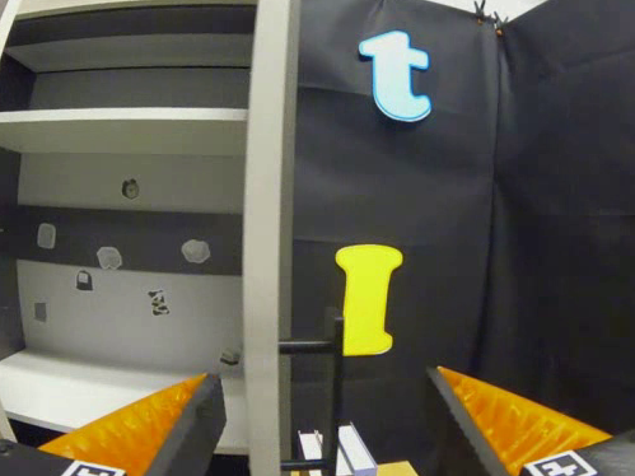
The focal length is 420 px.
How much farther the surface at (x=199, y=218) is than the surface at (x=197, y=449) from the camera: sixty-eight centimetres.
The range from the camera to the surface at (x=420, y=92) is one hundred two centimetres.
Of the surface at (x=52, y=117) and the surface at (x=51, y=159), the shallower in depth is the surface at (x=52, y=117).
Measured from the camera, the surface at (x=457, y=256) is one hundred five centimetres away.
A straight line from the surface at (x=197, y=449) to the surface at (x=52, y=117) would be fifty-three centimetres long.
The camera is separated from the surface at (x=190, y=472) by ten centimetres.
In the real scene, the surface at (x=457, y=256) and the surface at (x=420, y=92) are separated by fifty-two centimetres, point to point.
